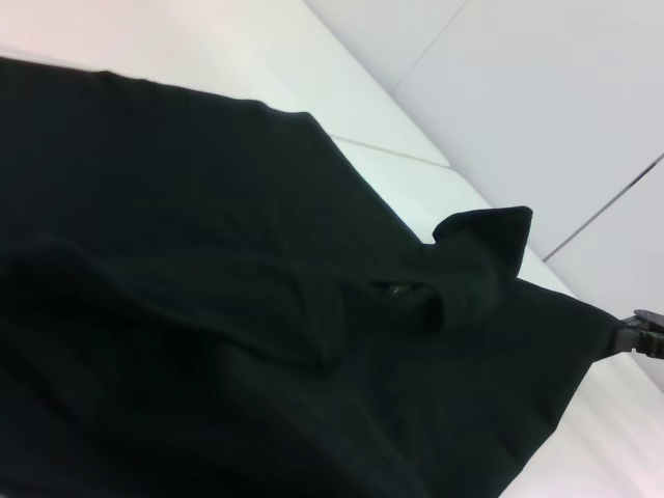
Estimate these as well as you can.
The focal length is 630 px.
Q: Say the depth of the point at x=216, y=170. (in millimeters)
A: Somewhere near 462 millimeters.
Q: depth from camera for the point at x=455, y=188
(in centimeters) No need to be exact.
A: The depth is 93 centimeters.
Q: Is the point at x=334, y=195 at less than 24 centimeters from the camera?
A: No.
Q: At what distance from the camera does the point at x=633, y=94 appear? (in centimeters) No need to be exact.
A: Around 90 centimeters.
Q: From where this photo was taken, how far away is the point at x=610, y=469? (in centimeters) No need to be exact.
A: Roughly 56 centimeters.
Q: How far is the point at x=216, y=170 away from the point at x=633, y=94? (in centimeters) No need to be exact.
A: 70 centimeters or so.
